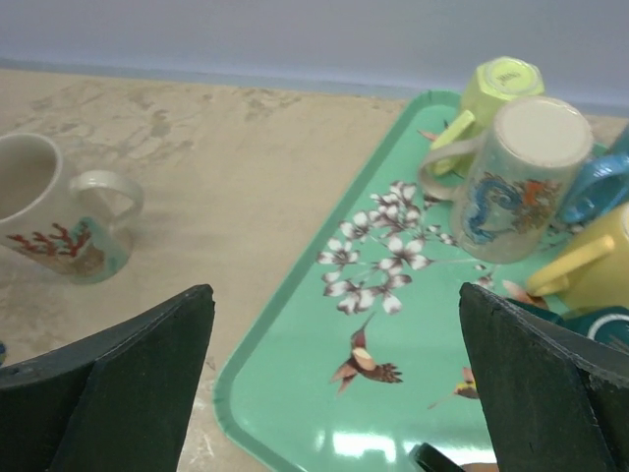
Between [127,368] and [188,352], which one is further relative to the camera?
[188,352]

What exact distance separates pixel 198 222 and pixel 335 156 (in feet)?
0.568

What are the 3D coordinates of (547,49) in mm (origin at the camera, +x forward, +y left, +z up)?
(476, -269, 215)

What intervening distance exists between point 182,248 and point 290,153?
16.5cm

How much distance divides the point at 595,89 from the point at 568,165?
29.6 cm

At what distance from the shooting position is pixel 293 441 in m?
0.357

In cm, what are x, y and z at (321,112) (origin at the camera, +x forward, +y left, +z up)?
(53.8, -1.0, 15.5)

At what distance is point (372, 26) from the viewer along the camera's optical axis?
0.498 m

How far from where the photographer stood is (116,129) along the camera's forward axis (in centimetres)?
56.0

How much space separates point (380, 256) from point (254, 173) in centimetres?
18.1

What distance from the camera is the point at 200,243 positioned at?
1.525 feet

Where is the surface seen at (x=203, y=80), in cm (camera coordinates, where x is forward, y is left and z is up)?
(58.9, 14.9, 21.1)

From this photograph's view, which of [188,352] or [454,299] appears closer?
[188,352]

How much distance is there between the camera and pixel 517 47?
483 millimetres

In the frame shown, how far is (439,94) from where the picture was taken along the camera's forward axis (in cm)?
51.2

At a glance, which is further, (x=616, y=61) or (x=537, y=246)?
(x=616, y=61)

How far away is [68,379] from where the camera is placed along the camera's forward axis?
7.3 centimetres

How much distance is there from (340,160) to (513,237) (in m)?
0.213

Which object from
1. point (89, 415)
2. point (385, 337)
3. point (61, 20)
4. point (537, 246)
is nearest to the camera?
point (89, 415)

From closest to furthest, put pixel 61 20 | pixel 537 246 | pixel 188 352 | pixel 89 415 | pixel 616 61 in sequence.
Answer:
pixel 89 415, pixel 188 352, pixel 537 246, pixel 616 61, pixel 61 20

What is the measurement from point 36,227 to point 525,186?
15.16 inches

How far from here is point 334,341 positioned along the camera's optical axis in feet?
1.289

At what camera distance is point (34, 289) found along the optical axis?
459 mm
